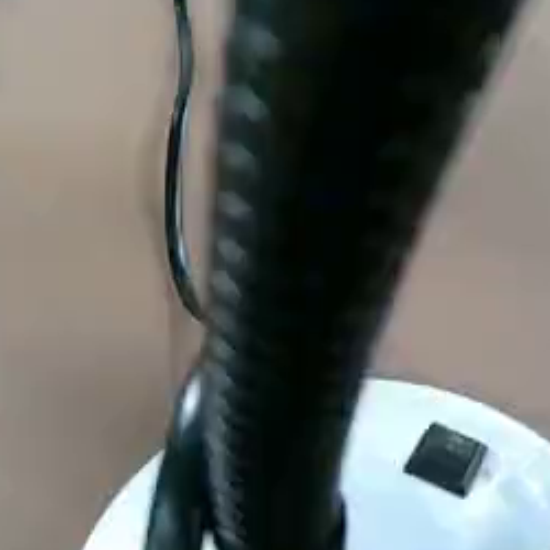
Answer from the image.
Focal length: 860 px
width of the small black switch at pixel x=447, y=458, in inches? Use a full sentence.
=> Edge to edge, the small black switch at pixel x=447, y=458 spans 0.7 in.
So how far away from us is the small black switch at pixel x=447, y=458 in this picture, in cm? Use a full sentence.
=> The distance from the camera to the small black switch at pixel x=447, y=458 is 21.8 cm.
